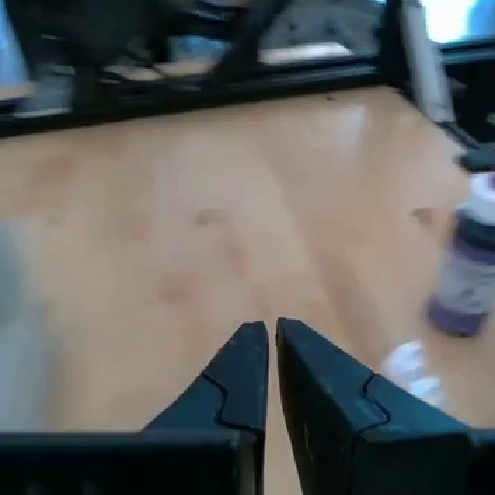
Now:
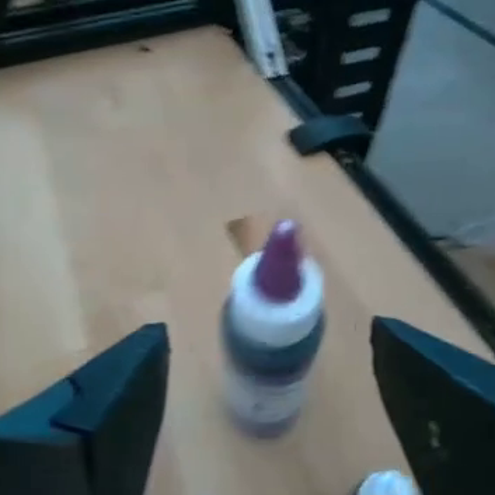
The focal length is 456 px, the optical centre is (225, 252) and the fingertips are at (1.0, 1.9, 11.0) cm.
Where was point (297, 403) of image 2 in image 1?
[492, 302]
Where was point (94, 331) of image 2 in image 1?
[320, 261]
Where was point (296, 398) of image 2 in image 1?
out of view
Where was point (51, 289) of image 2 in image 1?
[284, 236]
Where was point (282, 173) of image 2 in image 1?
[454, 182]
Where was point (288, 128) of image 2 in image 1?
[456, 154]
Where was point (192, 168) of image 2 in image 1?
[380, 176]
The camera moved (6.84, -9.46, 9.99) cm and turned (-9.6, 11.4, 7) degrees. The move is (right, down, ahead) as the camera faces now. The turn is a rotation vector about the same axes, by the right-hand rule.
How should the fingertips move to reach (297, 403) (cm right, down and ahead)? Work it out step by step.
Same point in image 1: (492, 302)
Lens distortion: small
With the camera's turn undone = (492, 302) rotated by (9.6, -11.4, -7) degrees = (381, 199)
Parallax in y = 199 - 403 = -204 px
Pixels from centre = 199 - 252 = -53 px
Depth = (focal length * move down - pixels from centre * move ahead) / parallax = (456 * (-9.46) - (-53) * 9.99) / (-204) = (-4313.76 - (-529.47)) / (-204) = -3784.29 / (-204) = 18.6 cm
Right of the camera = (x - centre x) * depth / focal length = (297 - 225) * 18.6 / 456 = 2.9 cm
Down from the camera = (y - centre y) * depth / focal length = (403 - 252) * 18.6 / 456 = 6.2 cm
From the fingertips = (right, down, depth) - fingertips = (2.9, 6.2, 18.6) - (1.0, 1.9, 11.0) = (1.9, 4.3, 7.6) cm
Between the fingers? no
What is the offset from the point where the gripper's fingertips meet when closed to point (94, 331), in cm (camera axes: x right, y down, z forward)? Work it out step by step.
Same point in image 1: (320, 261)
Lens distortion: small
With the camera's turn undone = (320, 261) rotated by (9.6, -11.4, -7) degrees = (224, 179)
Parallax in y = 179 - 331 = -152 px
Pixels from centre = 179 - 252 = -73 px
Depth = (focal length * move down - pixels from centre * move ahead) / parallax = (456 * (-9.46) - (-73) * 9.99) / (-152) = (-4313.76 - (-729.27)) / (-152) = -3584.49 / (-152) = 23.6 cm
Right of the camera = (x - centre x) * depth / focal length = (94 - 225) * 23.6 / 456 = -6.8 cm
Down from the camera = (y - centre y) * depth / focal length = (331 - 252) * 23.6 / 456 = 4.1 cm
From the fingertips = (right, down, depth) - fingertips = (-6.8, 4.1, 23.6) - (1.0, 1.9, 11.0) = (-7.8, 2.2, 12.6) cm
Between the fingers? no
